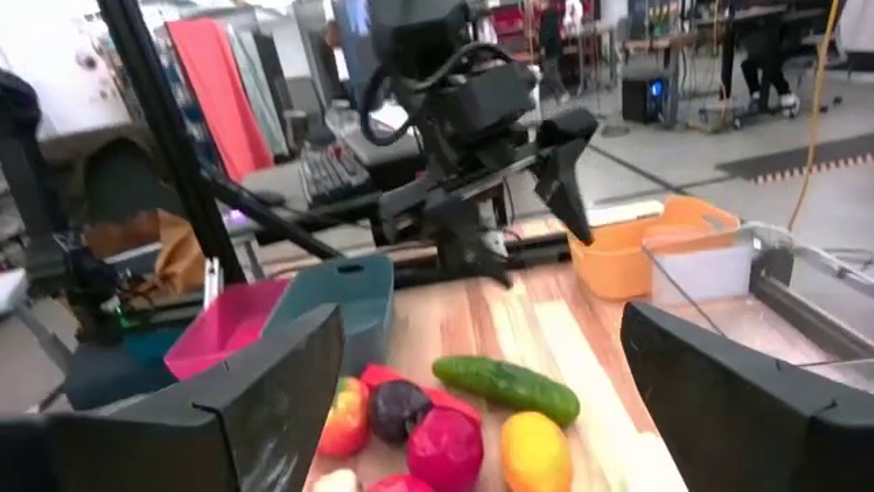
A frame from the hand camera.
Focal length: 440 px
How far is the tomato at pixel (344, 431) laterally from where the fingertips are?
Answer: Left: 10.1 cm
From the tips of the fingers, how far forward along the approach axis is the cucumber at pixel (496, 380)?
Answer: Around 27.9 cm
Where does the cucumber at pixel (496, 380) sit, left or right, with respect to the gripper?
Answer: Right
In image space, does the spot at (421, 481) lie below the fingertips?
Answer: Yes
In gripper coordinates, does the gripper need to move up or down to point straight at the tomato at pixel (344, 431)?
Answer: Down
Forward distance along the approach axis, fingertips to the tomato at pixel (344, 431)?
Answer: Around 22.9 cm
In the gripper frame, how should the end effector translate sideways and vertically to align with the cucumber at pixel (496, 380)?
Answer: Right: 4.4 cm, down: 22.8 cm
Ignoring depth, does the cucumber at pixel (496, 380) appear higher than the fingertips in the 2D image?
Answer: No
